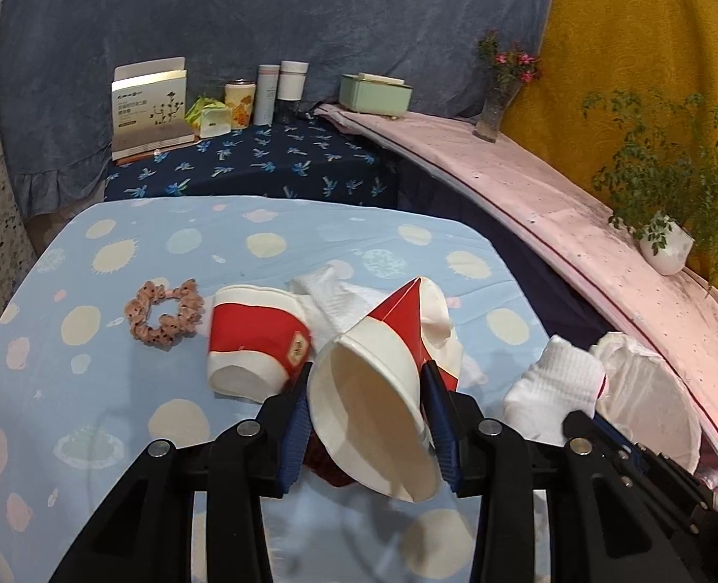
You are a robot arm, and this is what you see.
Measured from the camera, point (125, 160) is 19.9 inches away.
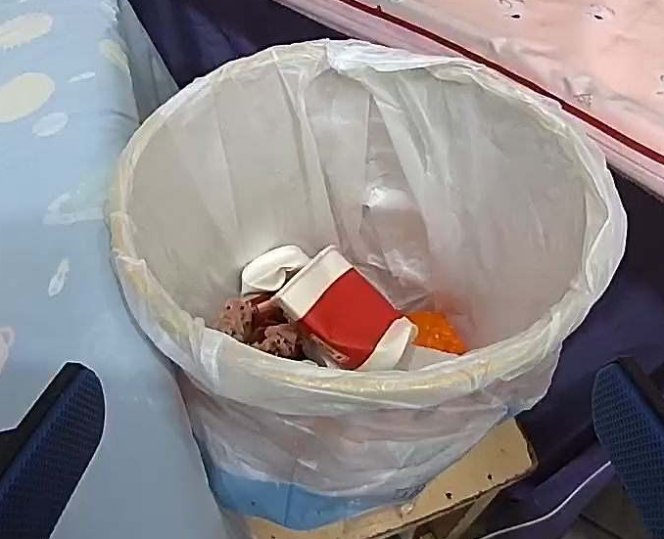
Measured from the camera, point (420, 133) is 15.4 inches away.
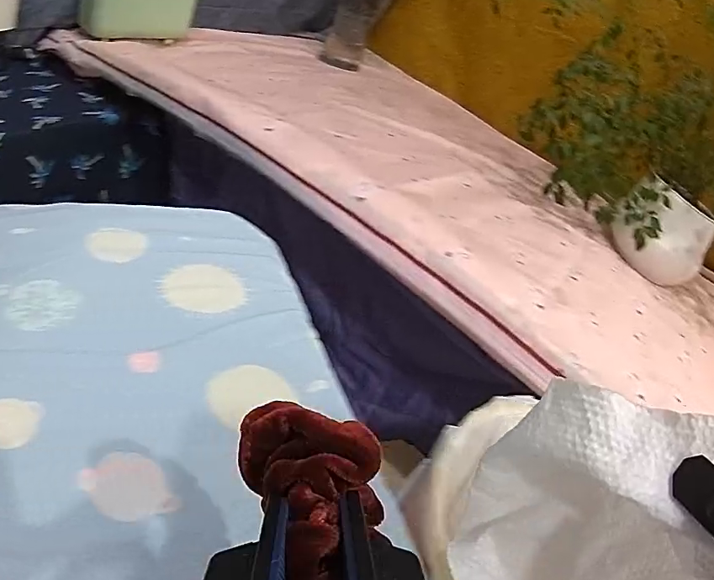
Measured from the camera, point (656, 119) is 25.0 inches away.
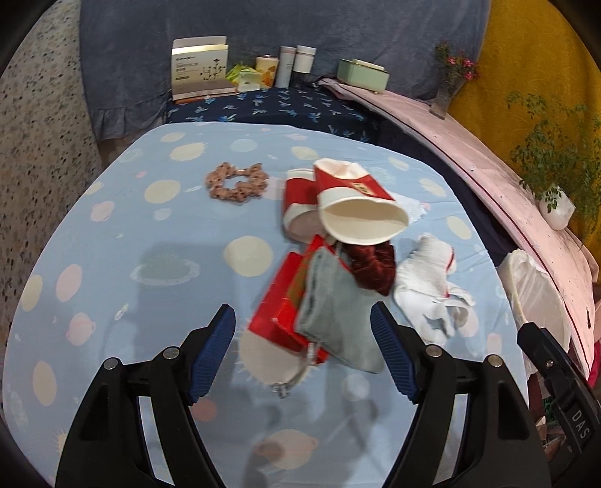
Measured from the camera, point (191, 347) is 3.0 inches away.
